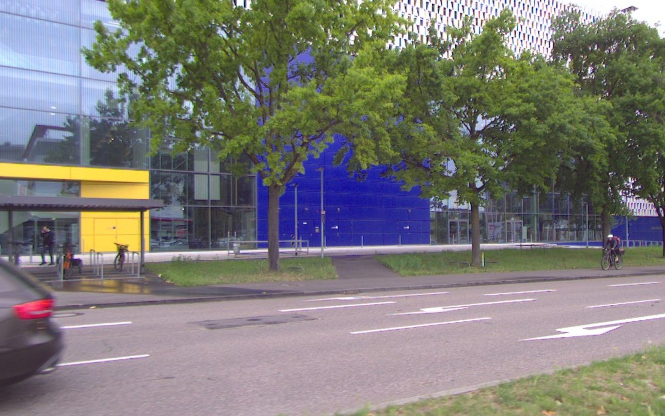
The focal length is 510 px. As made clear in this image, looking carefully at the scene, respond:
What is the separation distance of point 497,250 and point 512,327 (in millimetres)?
25633

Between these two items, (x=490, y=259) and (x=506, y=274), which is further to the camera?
(x=490, y=259)

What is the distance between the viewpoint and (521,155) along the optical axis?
24104 millimetres

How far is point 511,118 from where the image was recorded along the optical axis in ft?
91.9

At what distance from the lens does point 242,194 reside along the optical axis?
50.1 m

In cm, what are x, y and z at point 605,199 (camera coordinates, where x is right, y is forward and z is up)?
(1660, 3033, 49)

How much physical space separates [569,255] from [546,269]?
382 inches

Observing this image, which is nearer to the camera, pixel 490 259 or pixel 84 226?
pixel 490 259

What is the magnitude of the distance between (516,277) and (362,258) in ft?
26.3

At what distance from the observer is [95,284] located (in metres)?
4.59

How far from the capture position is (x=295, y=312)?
10.1m

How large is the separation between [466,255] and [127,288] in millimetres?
26470

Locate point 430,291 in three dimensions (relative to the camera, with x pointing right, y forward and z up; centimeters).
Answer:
(278, 1423, -226)

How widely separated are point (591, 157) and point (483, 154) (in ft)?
28.5

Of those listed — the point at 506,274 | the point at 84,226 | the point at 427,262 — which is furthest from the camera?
the point at 84,226

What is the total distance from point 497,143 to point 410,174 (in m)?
4.38

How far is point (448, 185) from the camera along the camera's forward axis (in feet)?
82.4

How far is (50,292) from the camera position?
4336 mm

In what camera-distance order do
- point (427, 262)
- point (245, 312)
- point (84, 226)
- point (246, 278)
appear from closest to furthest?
point (245, 312) < point (246, 278) < point (427, 262) < point (84, 226)

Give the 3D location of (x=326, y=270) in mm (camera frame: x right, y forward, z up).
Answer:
(-235, 19994, -2381)

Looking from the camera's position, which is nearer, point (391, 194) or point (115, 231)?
point (115, 231)

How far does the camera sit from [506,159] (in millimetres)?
24994

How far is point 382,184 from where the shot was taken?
43333 millimetres
